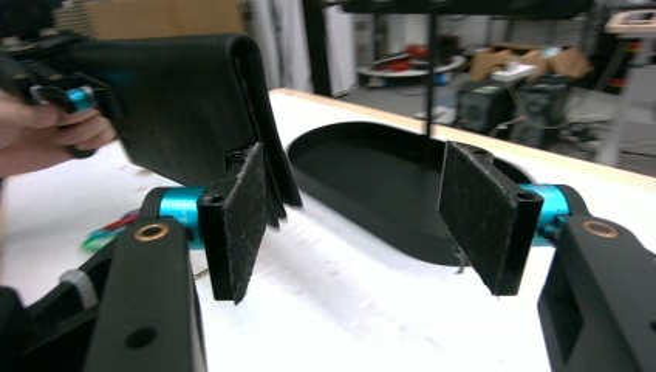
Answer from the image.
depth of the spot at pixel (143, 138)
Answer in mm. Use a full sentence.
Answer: The camera is separated from the spot at pixel (143, 138) by 246 mm.
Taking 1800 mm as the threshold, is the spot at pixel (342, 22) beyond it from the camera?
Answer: yes
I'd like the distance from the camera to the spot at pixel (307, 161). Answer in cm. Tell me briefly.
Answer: The depth of the spot at pixel (307, 161) is 45.1 cm.
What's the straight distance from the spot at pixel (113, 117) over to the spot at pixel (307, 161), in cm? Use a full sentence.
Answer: Measured in 3D, the distance from the spot at pixel (113, 117) to the spot at pixel (307, 161) is 24.3 cm.
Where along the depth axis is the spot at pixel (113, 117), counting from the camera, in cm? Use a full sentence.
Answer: The estimated depth of the spot at pixel (113, 117) from the camera is 24.6 cm.
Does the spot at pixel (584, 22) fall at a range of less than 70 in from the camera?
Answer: no
